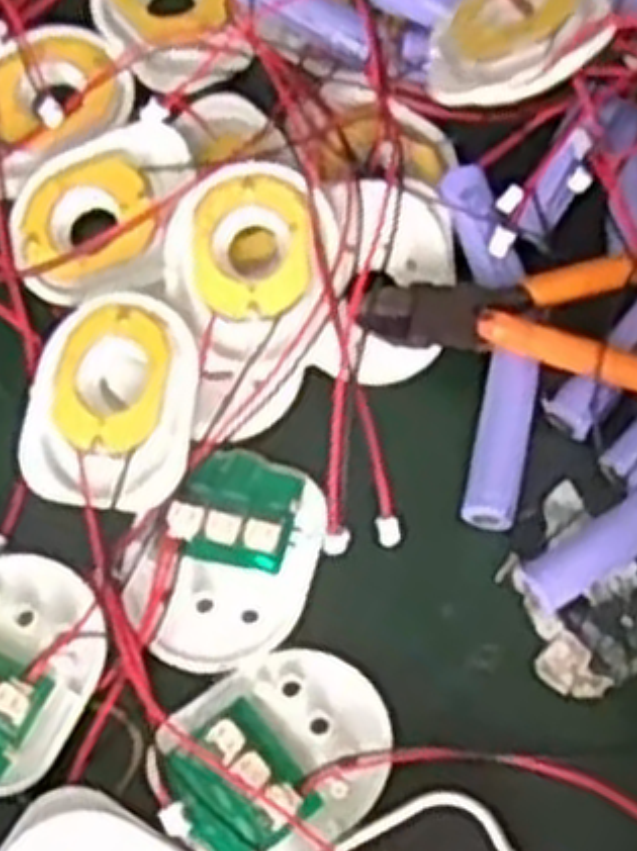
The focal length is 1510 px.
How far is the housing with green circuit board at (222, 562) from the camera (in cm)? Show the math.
Edges: (222, 449), (222, 675)
Actual span ≈ 5.9 cm
Span in the image = 675 − 449 = 226 px
Distance = focal length × actual span / span in the image = 1510 × 5.9 / 226 = 39.4 cm
